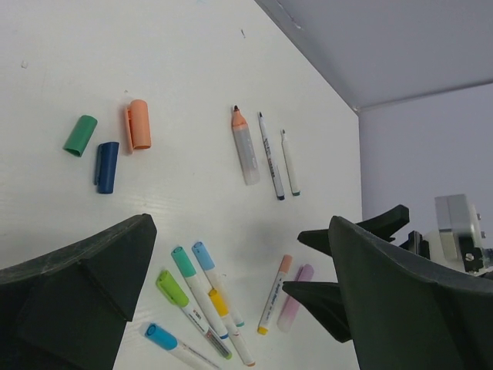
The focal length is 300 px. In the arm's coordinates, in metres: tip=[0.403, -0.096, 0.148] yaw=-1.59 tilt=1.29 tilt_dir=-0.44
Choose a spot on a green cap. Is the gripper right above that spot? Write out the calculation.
Green cap: pixel (78, 140)
Spot straight below the gripper: (94, 226)
Error right in the picture ≈ -0.024 m
Error up in the picture ≈ 0.061 m
Picture right, in the arm's axes = (cos(yaw), sin(yaw)) = (cos(-1.59), sin(-1.59)) = (-0.019, -1.000)
Picture up, in the arm's axes = (-sin(yaw), cos(yaw)) = (1.000, -0.019)
Move = error right * picture right + error up * picture up = -0.024 * (-0.019, -1.000) + 0.061 * (1.000, -0.019) = (0.061, 0.023) m
Goal = tip + move = (0.403, -0.096) + (0.061, 0.023) = (0.464, -0.073) m
Distance to move = sqrt(0.061^2 + 0.023^2) = 0.065 m
Lined up (within 0.02 m)? 0.065 >= 0.02, so no
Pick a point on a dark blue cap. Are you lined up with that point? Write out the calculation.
Dark blue cap: pixel (108, 149)
Spot straight below the gripper: (94, 226)
Error right in the picture ≈ 0.000 m
Error up in the picture ≈ 0.059 m
Picture right, in the arm's axes = (cos(yaw), sin(yaw)) = (cos(-1.59), sin(-1.59)) = (-0.019, -1.000)
Picture up, in the arm's axes = (-sin(yaw), cos(yaw)) = (1.000, -0.019)
Move = error right * picture right + error up * picture up = 0.000 * (-0.019, -1.000) + 0.059 * (1.000, -0.019) = (0.059, -0.001) m
Goal = tip + move = (0.403, -0.096) + (0.059, -0.001) = (0.462, -0.097) m
Distance to move = sqrt(0.059^2 + (-0.001)^2) = 0.059 m
Lined up (within 0.02 m)? 0.059 >= 0.02, so no
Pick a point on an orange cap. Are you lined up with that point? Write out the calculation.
Orange cap: pixel (135, 112)
Spot straight below the gripper: (94, 226)
Error right in the picture ≈ 0.015 m
Error up in the picture ≈ 0.094 m
Picture right, in the arm's axes = (cos(yaw), sin(yaw)) = (cos(-1.59), sin(-1.59)) = (-0.019, -1.000)
Picture up, in the arm's axes = (-sin(yaw), cos(yaw)) = (1.000, -0.019)
Move = error right * picture right + error up * picture up = 0.015 * (-0.019, -1.000) + 0.094 * (1.000, -0.019) = (0.094, -0.017) m
Goal = tip + move = (0.403, -0.096) + (0.094, -0.017) = (0.497, -0.113) m
Distance to move = sqrt(0.094^2 + (-0.017)^2) = 0.096 m
Lined up (within 0.02 m)? 0.096 >= 0.02, so no
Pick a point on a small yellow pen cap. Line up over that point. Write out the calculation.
Small yellow pen cap: pixel (218, 302)
Spot straight below the gripper: (94, 226)
Error right in the picture ≈ 0.141 m
Error up in the picture ≈ -0.075 m
Picture right, in the arm's axes = (cos(yaw), sin(yaw)) = (cos(-1.59), sin(-1.59)) = (-0.019, -1.000)
Picture up, in the arm's axes = (-sin(yaw), cos(yaw)) = (1.000, -0.019)
Move = error right * picture right + error up * picture up = 0.141 * (-0.019, -1.000) + (-0.075) * (1.000, -0.019) = (-0.078, -0.140) m
Goal = tip + move = (0.403, -0.096) + (-0.078, -0.140) = (0.325, -0.236) m
Distance to move = sqrt((-0.078)^2 + (-0.140)^2) = 0.160 m
Lined up before moving (within 0.02 m)? 0.160 >= 0.02, so no
